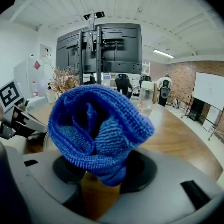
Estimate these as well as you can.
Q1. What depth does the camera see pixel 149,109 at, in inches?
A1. 10.9 in.

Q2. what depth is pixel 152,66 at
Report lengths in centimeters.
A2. 289.9 cm.

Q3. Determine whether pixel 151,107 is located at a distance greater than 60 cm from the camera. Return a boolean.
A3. False

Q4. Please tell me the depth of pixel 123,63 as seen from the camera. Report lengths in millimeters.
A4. 605 mm.

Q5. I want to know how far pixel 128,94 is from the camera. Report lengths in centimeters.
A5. 224.0 cm.

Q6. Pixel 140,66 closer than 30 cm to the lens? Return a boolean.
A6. False

